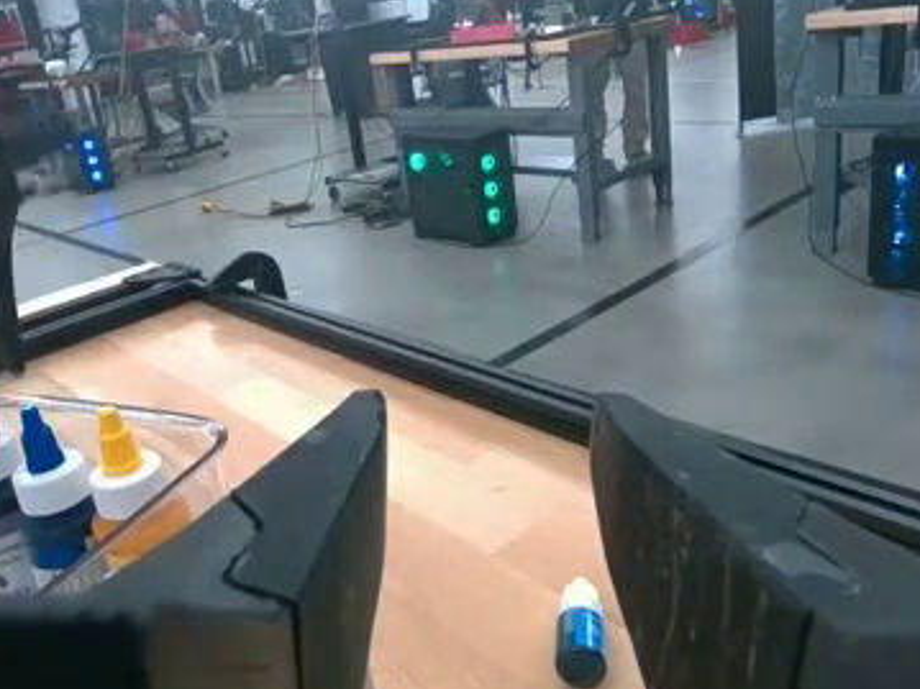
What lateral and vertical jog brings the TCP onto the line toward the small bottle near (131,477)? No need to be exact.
0.11 m to the left and 0.11 m down should do it.
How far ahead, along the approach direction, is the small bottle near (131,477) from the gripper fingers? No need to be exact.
That'd be 0.17 m.
